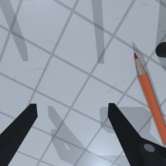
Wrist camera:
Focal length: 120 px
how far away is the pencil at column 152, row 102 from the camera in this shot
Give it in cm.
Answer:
13.0 cm
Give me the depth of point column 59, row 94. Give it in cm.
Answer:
13.4 cm
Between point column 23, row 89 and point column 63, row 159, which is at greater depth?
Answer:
Point column 63, row 159
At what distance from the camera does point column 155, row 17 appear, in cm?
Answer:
11.5 cm
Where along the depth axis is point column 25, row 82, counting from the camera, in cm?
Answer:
12.9 cm
